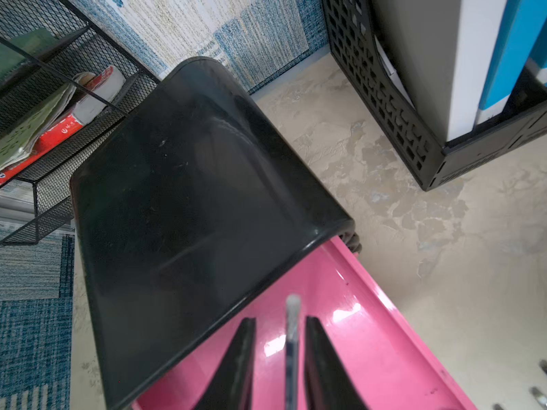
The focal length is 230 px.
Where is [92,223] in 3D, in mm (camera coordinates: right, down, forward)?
(-146, 14, 192)

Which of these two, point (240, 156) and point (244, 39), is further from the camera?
point (244, 39)

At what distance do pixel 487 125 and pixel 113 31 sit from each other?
434 mm

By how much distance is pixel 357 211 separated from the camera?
283mm

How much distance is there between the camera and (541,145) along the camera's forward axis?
0.227 m

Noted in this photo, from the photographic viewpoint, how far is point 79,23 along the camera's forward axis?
27.9 centimetres

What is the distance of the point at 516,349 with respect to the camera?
7.86 inches

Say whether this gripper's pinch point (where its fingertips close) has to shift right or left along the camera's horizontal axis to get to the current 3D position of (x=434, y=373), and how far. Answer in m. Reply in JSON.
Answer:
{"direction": "right", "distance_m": 0.090}

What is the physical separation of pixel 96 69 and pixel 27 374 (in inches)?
19.05

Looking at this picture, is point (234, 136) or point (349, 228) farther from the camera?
point (234, 136)

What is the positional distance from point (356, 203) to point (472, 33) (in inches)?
7.75

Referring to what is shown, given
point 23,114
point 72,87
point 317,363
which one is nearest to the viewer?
point 317,363

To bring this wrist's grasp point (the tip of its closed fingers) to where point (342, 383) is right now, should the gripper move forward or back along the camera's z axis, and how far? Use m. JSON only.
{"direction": "back", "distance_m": 0.034}

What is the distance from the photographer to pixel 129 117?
0.207 metres

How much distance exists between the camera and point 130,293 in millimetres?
155

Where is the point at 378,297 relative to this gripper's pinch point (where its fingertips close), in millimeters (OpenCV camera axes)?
(53, -1, 28)

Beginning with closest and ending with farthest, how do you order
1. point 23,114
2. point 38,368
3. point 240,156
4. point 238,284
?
point 238,284 < point 240,156 < point 23,114 < point 38,368

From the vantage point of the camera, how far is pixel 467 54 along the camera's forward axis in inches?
4.50

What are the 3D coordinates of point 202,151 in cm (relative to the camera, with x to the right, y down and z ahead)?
(-5.0, -3.6, 16.4)

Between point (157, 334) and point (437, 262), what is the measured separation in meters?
0.261

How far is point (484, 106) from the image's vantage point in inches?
6.52

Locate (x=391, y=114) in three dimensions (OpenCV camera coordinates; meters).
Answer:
(0.136, -0.097, 0.257)

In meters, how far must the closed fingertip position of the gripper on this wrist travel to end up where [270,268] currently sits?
0.032

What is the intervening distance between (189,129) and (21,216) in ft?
1.778

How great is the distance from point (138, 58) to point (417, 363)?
0.447m

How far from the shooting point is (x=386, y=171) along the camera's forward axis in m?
0.283

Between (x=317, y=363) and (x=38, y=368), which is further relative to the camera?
(x=38, y=368)
